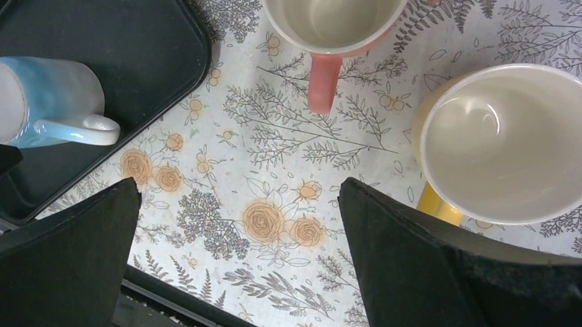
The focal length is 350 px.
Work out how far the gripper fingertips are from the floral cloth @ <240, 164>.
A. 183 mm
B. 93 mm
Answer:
A.
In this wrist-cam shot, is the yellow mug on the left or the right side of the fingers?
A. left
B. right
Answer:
B.
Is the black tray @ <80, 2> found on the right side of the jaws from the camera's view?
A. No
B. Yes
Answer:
A.
